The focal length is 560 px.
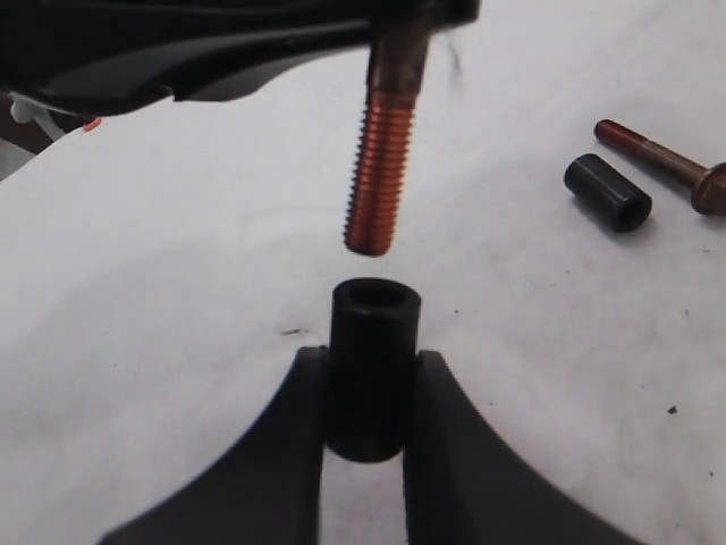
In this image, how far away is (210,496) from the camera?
68mm

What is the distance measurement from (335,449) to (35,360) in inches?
11.68

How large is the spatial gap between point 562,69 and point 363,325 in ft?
0.831

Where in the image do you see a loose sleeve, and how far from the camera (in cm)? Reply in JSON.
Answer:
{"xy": [609, 191], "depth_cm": 21.9}

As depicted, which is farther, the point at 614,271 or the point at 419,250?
the point at 419,250

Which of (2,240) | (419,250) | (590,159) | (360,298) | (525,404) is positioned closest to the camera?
(360,298)

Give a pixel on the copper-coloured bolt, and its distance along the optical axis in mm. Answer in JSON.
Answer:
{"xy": [385, 170], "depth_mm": 110}

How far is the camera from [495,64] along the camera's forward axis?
33.6 centimetres

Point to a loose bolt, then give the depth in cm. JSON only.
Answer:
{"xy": [669, 165], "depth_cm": 22.2}

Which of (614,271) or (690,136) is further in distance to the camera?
(690,136)

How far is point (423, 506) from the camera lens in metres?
0.079

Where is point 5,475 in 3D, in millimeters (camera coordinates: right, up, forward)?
(-176, -110, 272)

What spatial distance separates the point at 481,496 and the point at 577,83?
0.886 feet

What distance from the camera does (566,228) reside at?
0.766 ft

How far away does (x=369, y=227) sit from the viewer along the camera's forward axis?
115 mm

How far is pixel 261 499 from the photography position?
0.068m

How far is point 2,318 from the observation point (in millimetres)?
371

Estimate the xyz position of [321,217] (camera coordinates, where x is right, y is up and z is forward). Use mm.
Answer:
(-26, 17, 306)

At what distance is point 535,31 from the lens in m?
0.342

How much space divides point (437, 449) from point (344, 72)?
366mm
